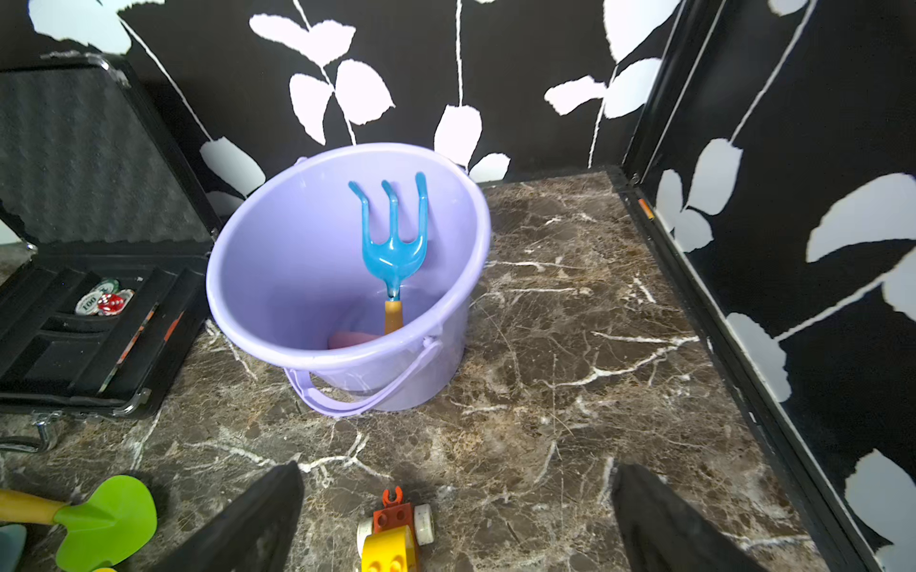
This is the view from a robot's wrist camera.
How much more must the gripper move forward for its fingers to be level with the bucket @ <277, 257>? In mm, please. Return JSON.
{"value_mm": 213}
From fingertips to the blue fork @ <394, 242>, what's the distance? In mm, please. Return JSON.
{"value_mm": 256}
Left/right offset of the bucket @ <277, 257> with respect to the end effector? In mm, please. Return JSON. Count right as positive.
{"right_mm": -164}
